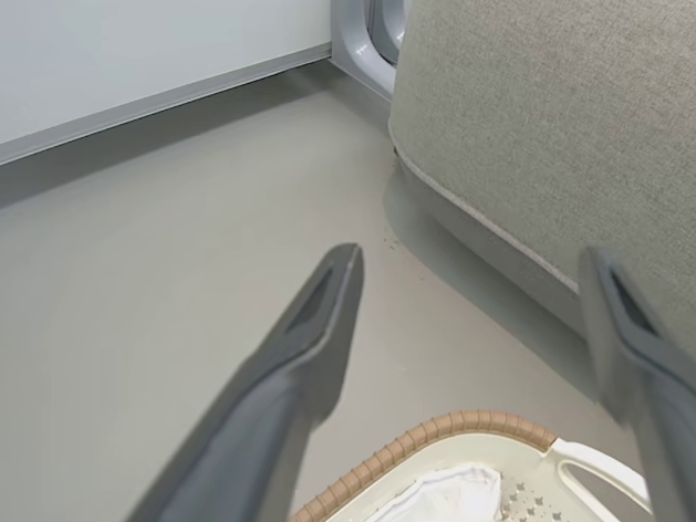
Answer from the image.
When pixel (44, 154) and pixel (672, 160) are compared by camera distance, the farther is pixel (44, 154).
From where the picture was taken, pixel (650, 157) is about 31.2 cm away.
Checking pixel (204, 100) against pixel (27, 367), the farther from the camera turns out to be pixel (204, 100).
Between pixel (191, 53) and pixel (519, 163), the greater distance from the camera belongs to pixel (191, 53).
